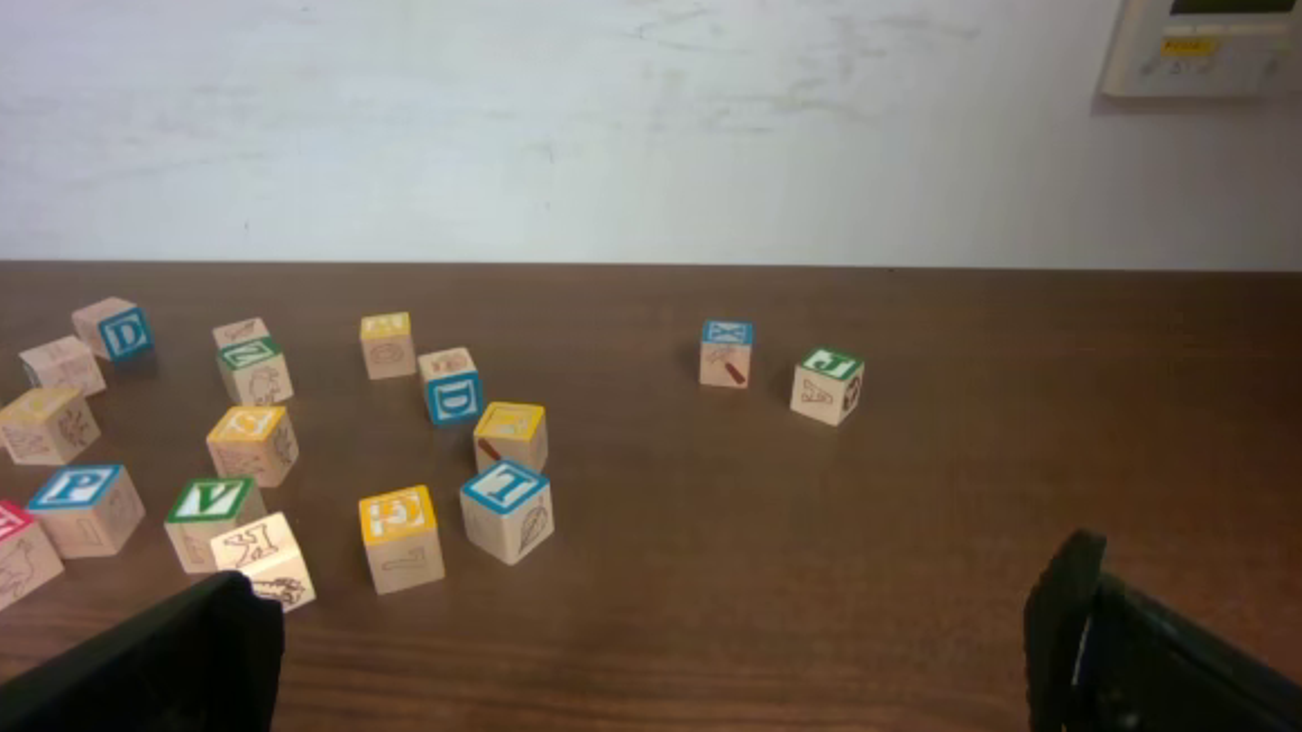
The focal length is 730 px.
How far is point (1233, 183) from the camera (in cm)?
58.0
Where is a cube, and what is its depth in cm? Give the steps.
Position in the image: (400, 522)
Endpoints: (389, 492), (412, 584)
Apparent size = sqrt((412 - 389)^2 + (584 - 492)^2) = 95 px
Physical size ≈ 4.1 cm
Depth = focal length * physical size / apparent size = 730 * 4.1 / 95 = 31.5 cm
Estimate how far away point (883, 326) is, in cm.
53.2
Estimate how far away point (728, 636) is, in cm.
29.7
